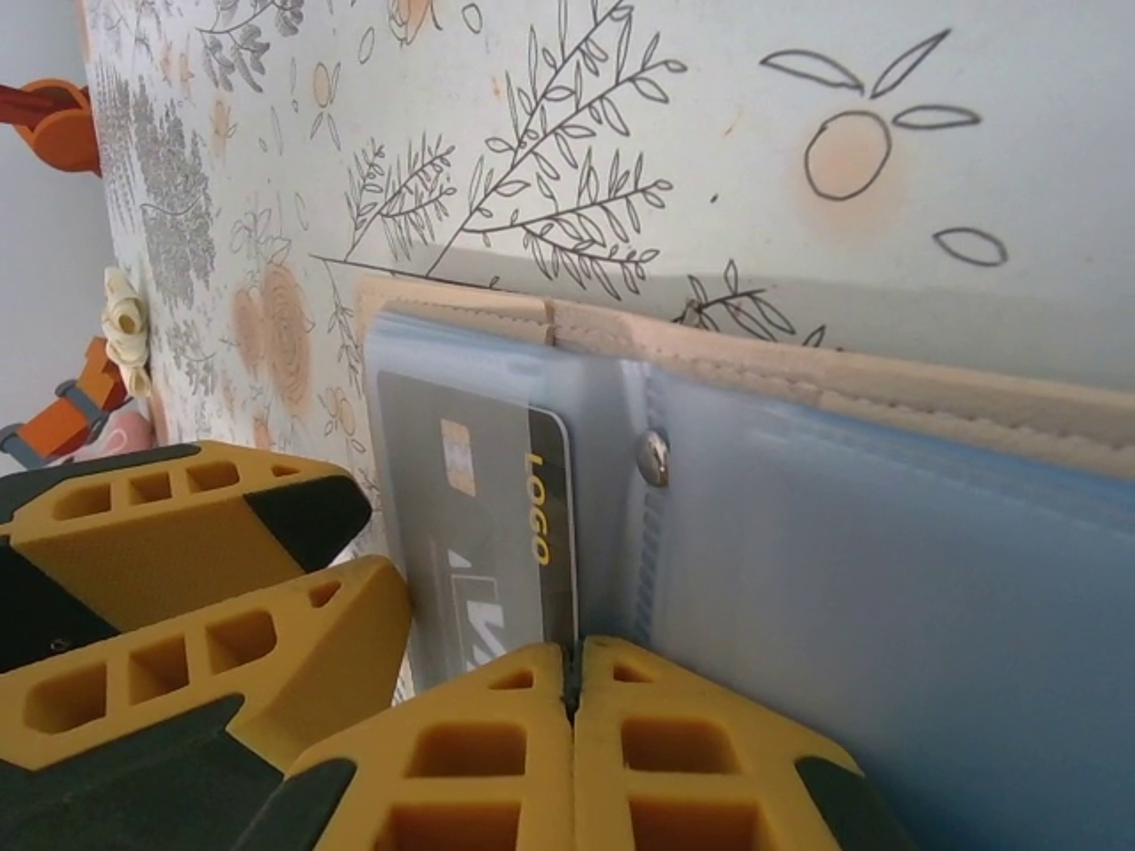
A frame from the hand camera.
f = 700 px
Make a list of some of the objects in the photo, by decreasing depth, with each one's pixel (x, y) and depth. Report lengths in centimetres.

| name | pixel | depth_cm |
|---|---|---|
| orange toy | [82, 405] | 55.8 |
| orange toy | [66, 140] | 50.6 |
| grey bank card | [479, 495] | 10.2 |
| beige card holder wallet | [928, 569] | 6.2 |

